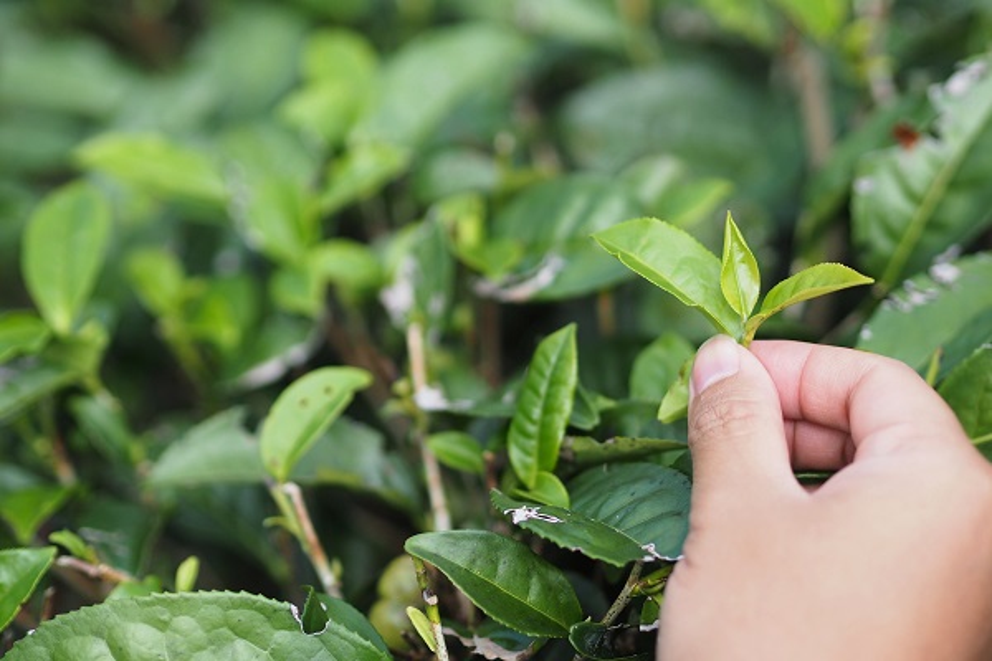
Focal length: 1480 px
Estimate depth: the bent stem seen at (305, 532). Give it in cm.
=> 56.0
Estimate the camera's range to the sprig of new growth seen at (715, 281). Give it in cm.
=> 50.5
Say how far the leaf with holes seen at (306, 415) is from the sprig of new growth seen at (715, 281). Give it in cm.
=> 16.8
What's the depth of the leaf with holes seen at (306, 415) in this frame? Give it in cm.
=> 56.9
